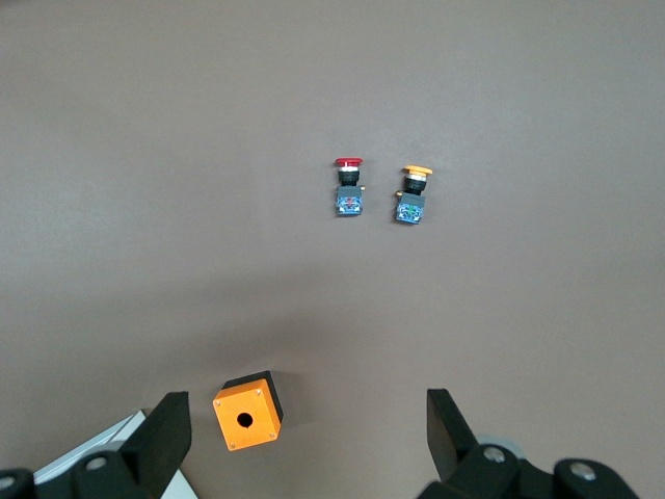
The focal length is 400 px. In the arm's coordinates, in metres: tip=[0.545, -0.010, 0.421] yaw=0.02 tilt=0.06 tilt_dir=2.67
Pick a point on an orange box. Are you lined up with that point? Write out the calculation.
Orange box: at (247, 410)
Going straight down, the gripper lands at: (339, 266)
Error right in the image ≈ -0.127 m
Error up in the image ≈ -0.190 m
Image right, in the arm's axes = (cos(yaw), sin(yaw)) = (cos(0.02), sin(0.02)) = (1.000, 0.020)
Image up, in the arm's axes = (-sin(yaw), cos(yaw)) = (-0.020, 1.000)
Move = error right × image right + error up × image up = -0.127 × (1.000, 0.020) + (-0.190) × (-0.020, 1.000) = (-0.123, -0.193) m
New position = tip + move = (0.545, -0.010) + (-0.123, -0.193) = (0.422, -0.203) m
Distance to move = √((-0.123)² + (-0.193)²) = 0.229 m
Lined up (within 0.02 m)? 0.229 ≥ 0.02, so no
